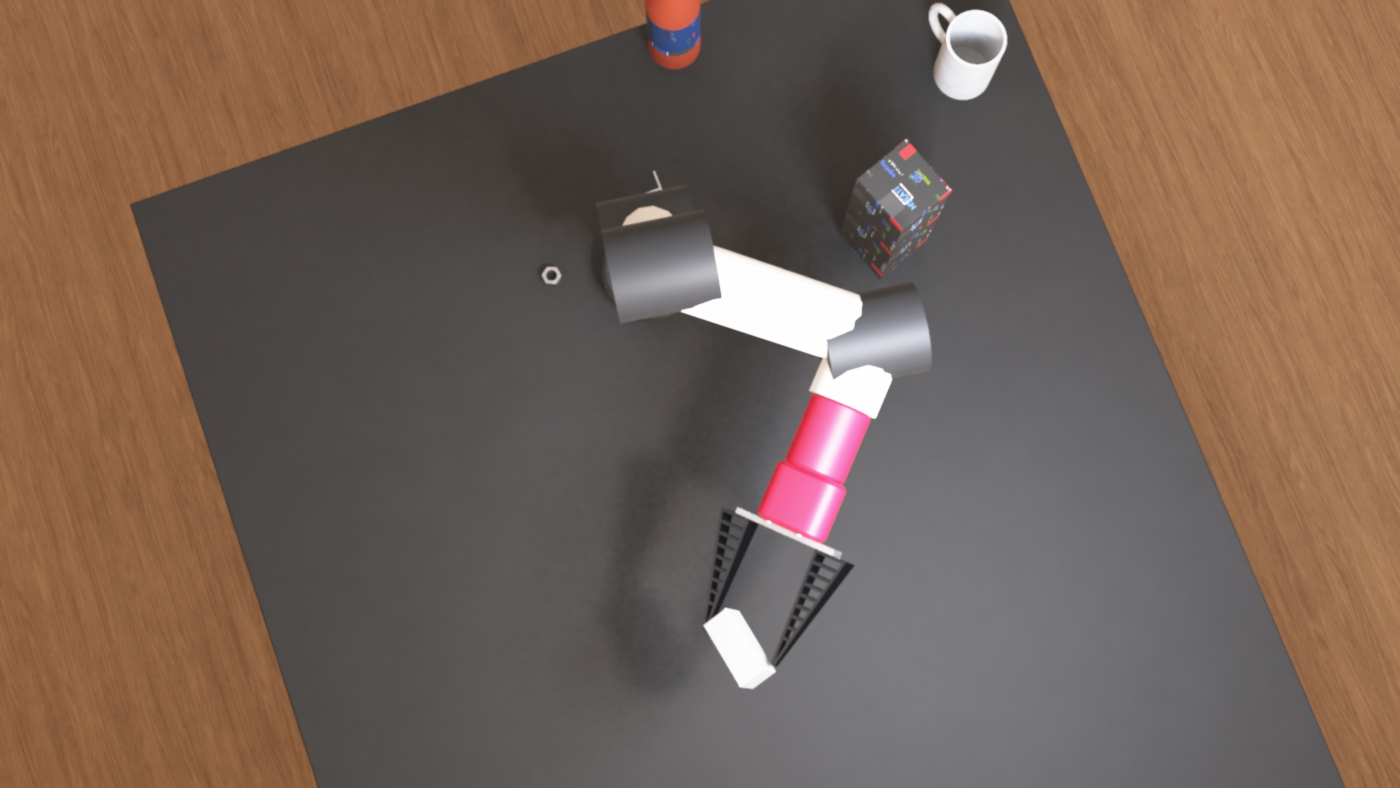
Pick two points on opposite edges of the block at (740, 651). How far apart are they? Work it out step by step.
Actual span ≈ 7.6 cm
Edge pixels: (718, 613), (759, 683)
Span in the image = √((759 − 718)² + (683 − 613)²) = 81 px
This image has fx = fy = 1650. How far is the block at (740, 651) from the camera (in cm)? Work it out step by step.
Depth = focal length × actual span / span in the image = 1650 × 7.6 / 81 = 154.8 cm
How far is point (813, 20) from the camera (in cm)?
191.1
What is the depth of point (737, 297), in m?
1.48
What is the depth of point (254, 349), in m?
1.84
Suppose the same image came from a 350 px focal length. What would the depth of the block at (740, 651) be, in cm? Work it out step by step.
Depth = focal length × actual span / span in the image = 350 × 7.6 / 81 = 32.8 cm
